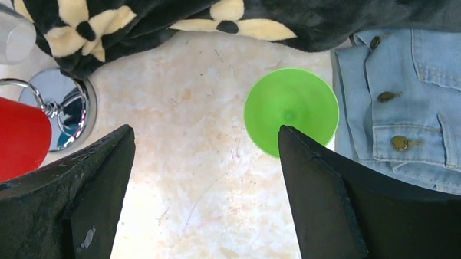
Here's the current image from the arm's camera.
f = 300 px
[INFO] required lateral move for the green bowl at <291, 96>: Right
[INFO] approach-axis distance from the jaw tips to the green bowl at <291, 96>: 9.0 centimetres
